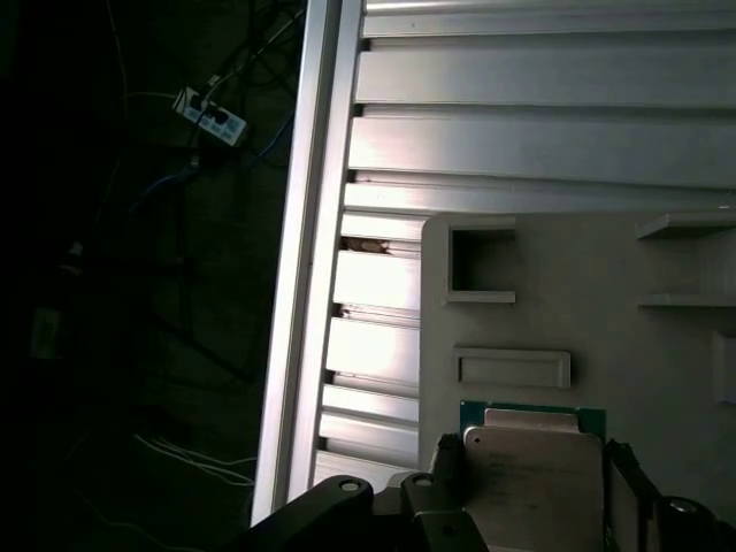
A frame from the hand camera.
Work out how far pixel <166, 35> is from pixel <178, 307>. (Unit: meters)
0.699 metres.
Estimate the camera's range to pixel <207, 125>. (Unit: meters)
1.096 metres.
Estimate how far from the lens pixel <139, 382> is. (Unit: meters)
1.145 metres.
How much distance separates the camera from pixel <166, 35>, in meters?
1.156 metres.
Estimate the distance between the camera and pixel <178, 307>. (Unit: meters)
1.122 metres.
Roughly how far is pixel <236, 493> from pixel <505, 20> in the actual scene, in meters?
1.090 metres.
Check: pixel <461, 322> nearer than 0.1 metres to camera?
Nope.
